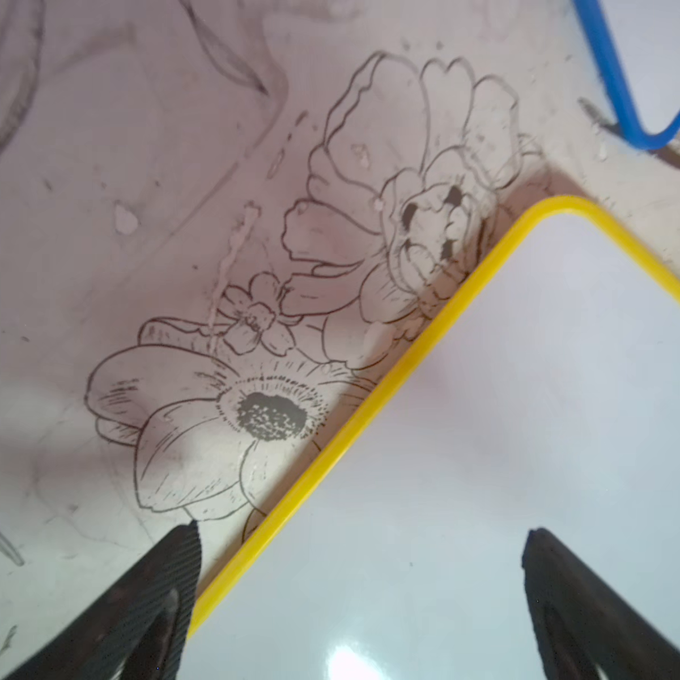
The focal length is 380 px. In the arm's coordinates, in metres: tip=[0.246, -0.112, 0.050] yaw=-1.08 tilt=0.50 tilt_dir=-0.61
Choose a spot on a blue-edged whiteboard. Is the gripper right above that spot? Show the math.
Blue-edged whiteboard: pixel (663, 48)
Where the gripper would land: (314, 466)
Error right in the picture ≈ 0.150 m
Error up in the picture ≈ 0.137 m
Picture right, in the arm's axes = (cos(yaw), sin(yaw)) = (cos(-1.08), sin(-1.08)) = (0.471, -0.882)
Picture up, in the arm's axes = (-sin(yaw), cos(yaw)) = (0.882, 0.471)
Move = error right × picture right + error up × picture up = 0.150 × (0.471, -0.882) + 0.137 × (0.882, 0.471) = (0.191, -0.068) m
New position = tip + move = (0.246, -0.112) + (0.191, -0.068) = (0.437, -0.180) m
Distance to move = √(0.191² + (-0.068)²) = 0.203 m
Lined up (within 0.02 m)? 0.203 ≥ 0.02, so no
